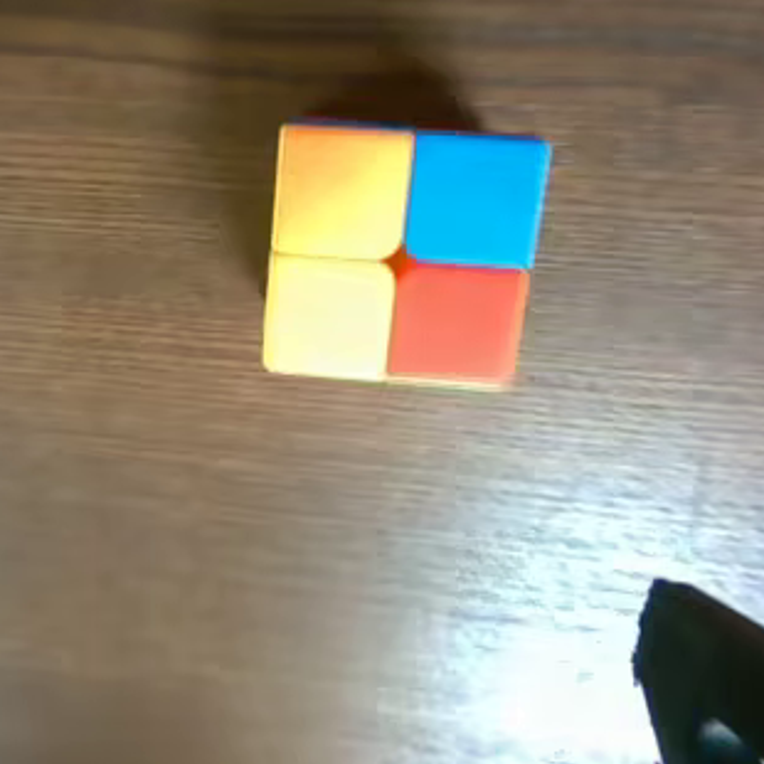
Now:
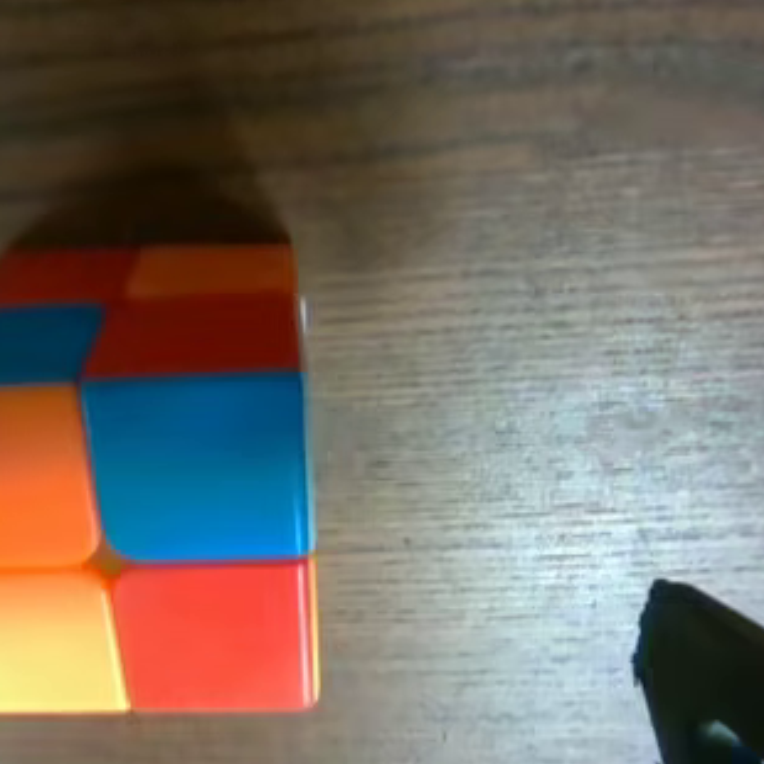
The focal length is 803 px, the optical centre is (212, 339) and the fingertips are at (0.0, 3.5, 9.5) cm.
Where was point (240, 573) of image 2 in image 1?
[482, 275]
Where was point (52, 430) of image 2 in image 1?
[392, 163]
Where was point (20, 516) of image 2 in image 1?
[357, 220]
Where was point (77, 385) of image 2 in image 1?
[414, 133]
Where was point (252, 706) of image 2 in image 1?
[466, 377]
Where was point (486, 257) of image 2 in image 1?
[619, 166]
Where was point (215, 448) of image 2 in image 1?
[487, 187]
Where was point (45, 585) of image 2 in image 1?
[358, 273]
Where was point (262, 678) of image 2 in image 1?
[478, 357]
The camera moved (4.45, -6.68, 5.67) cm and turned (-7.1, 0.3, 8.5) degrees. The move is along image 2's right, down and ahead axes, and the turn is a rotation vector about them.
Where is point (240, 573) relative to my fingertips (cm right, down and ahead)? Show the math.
In image 1: (482, 275)
Lens distortion: small
With the camera's turn undone = (482, 275) rotated by (7.1, -0.3, -8.5) degrees = (463, 134)
Parallax in y = 134 - 573 = -439 px
Pixels from centre = 134 - 339 = -205 px
Depth = (focal length * move down - pixels from centre * move ahead) / parallax = (803 * (-6.68) - (-205) * 5.67) / (-439) = (-5364.04 - (-1162.35)) / (-439) = -4201.69 / (-439) = 9.6 cm
Right of the camera = (x - centre x) * depth / focal length = (240 - 212) * 9.6 / 803 = 0.3 cm
Down from the camera = (y - centre y) * depth / focal length = (573 - 339) * 9.6 / 803 = 2.8 cm
From the fingertips = (right, down, depth) - fingertips = (0.3, 2.8, 9.6) - (0.0, 3.5, 9.5) = (0.3, -0.7, 0.1) cm
Between the fingers? yes
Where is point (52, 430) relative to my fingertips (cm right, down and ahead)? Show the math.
In image 1: (392, 163)
Lens distortion: small
With the camera's turn undone = (392, 163) rotated by (7.1, -0.3, -8.5) degrees = (358, 30)
Parallax in y = 30 - 430 = -400 px
Pixels from centre = 30 - 339 = -309 px
Depth = (focal length * move down - pixels from centre * move ahead) / parallax = (803 * (-6.68) - (-309) * 5.67) / (-400) = (-5364.04 - (-1752.03)) / (-400) = -3612.01 / (-400) = 9.0 cm
Right of the camera = (x - centre x) * depth / focal length = (52 - 212) * 9.0 / 803 = -1.8 cm
Down from the camera = (y - centre y) * depth / focal length = (430 - 339) * 9.0 / 803 = 1.0 cm
From the fingertips = (right, down, depth) - fingertips = (-1.8, 1.0, 9.0) - (0.0, 3.5, 9.5) = (-1.8, -2.5, -0.5) cm
Between the fingers? no
